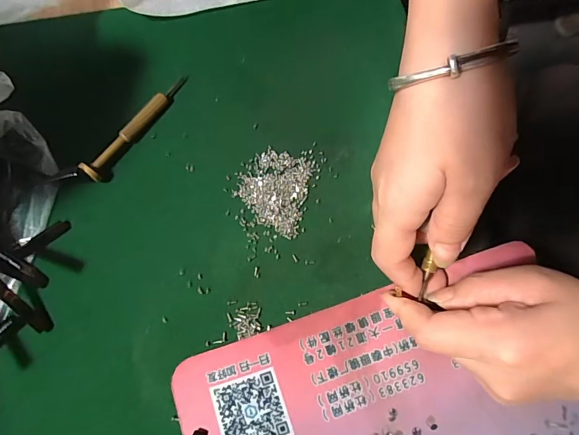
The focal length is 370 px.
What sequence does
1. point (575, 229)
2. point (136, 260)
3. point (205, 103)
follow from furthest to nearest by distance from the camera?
point (575, 229)
point (205, 103)
point (136, 260)

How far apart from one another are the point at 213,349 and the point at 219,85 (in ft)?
0.590

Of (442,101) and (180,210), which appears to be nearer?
(442,101)

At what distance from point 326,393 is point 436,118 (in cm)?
16.1

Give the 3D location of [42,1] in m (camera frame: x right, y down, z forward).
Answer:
(-0.161, -0.141, 0.238)

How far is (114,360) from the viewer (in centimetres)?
22.0

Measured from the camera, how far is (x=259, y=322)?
225mm

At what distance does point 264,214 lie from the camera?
24.1 cm

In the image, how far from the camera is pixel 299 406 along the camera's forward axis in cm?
21.0

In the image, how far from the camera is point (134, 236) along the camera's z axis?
0.777 feet

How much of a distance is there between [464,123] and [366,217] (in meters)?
0.104

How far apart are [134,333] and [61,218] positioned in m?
0.090

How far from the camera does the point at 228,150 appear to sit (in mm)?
255

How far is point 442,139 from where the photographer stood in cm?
15.0

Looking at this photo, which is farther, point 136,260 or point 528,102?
point 528,102

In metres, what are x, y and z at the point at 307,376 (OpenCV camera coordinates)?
(0.011, 0.093, 0.214)

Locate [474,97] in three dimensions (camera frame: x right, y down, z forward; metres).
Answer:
(0.073, -0.047, 0.144)

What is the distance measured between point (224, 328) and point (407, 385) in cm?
11.3

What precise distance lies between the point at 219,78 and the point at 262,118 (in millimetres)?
44

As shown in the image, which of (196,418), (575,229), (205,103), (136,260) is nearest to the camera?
(196,418)

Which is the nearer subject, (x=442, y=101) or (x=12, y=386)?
(x=442, y=101)

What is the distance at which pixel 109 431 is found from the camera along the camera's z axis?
211mm

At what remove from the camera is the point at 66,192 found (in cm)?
24.3
